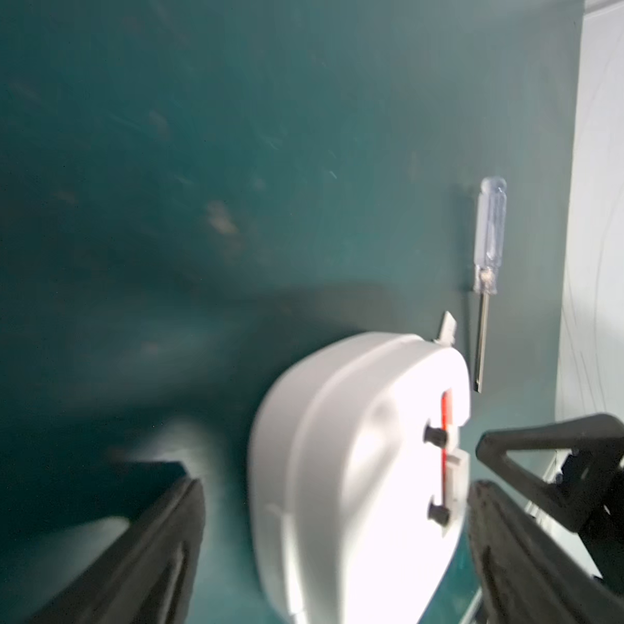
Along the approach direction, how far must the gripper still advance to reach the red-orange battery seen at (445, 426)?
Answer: It's 46 millimeters.
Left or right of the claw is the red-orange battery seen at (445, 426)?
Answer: The red-orange battery seen at (445, 426)? right.
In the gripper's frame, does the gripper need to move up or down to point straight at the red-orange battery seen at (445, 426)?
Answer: It's down.
